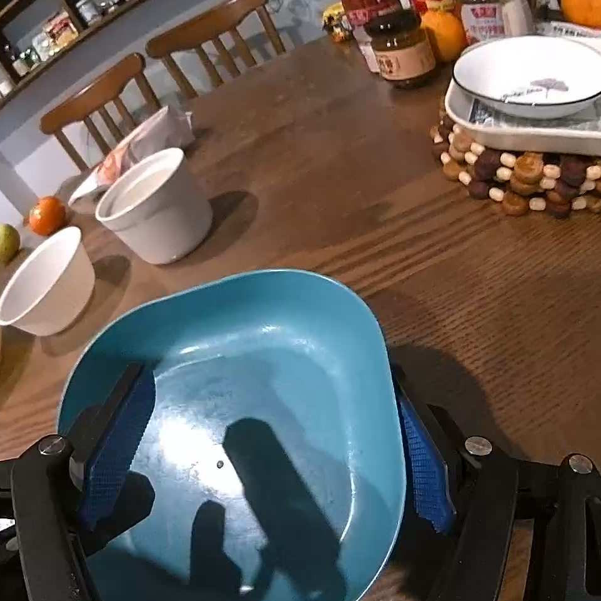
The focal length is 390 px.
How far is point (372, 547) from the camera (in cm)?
8.2
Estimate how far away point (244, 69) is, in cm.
119.7
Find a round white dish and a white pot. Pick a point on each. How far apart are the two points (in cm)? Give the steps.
Round white dish: pixel (535, 84), depth ~ 18.7 cm
White pot: pixel (157, 209), depth ~ 26.0 cm
Offset in the image plane ~ 26.7 cm
Depth offset = 26.0 - 18.7 = 7.3 cm
Straight-line distance = sqrt(offset in the image plane**2 + depth offset**2) = sqrt(26.7**2 + 7.3**2) = 27.7 cm
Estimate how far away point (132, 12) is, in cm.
110.9
